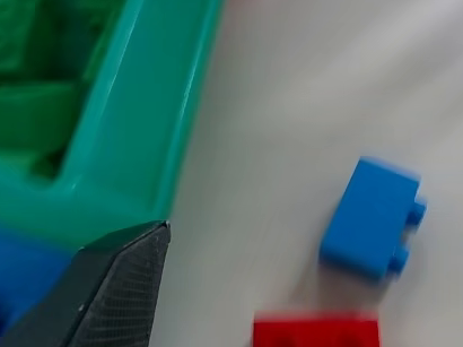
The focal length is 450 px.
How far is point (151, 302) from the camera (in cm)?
9.0
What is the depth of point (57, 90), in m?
0.15
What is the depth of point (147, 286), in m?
0.09
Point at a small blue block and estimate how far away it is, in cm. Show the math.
Location: (379, 205)
Edge pixels: (338, 206), (403, 230)
Size in the image = √((403 − 338)² + (230 − 206)²) = 69 px
True size ≈ 2.1 cm
Distance from the camera = focal length × true size / size in the image = 450 × 2.1 / 69 = 13.7 cm
